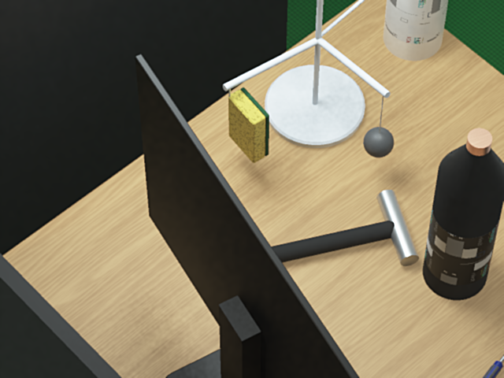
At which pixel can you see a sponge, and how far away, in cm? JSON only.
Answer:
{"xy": [249, 125], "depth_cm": 232.8}

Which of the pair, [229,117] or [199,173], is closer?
[199,173]

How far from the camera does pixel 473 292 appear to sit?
232.6 cm

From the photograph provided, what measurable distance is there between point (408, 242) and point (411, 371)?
0.609ft

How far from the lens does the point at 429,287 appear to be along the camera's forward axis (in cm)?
233.9

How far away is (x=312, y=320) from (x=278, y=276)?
0.231 ft

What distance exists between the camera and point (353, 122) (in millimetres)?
2481

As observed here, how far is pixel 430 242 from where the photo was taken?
2.271 metres

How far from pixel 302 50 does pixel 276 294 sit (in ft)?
1.926

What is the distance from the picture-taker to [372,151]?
2374 millimetres

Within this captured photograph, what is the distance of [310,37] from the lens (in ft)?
8.488

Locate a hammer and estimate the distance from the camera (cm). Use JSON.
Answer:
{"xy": [359, 236], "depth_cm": 236.1}

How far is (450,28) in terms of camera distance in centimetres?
354.3

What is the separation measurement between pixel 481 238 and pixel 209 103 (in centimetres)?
88.5

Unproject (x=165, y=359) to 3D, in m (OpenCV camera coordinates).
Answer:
(-0.113, 0.224, 2.281)

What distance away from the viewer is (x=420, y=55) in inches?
100.49

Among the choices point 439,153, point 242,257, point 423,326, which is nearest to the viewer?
point 242,257

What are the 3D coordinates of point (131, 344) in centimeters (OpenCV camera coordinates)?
(-15.9, 20.5, 229.3)

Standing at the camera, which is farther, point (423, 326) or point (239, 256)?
point (423, 326)
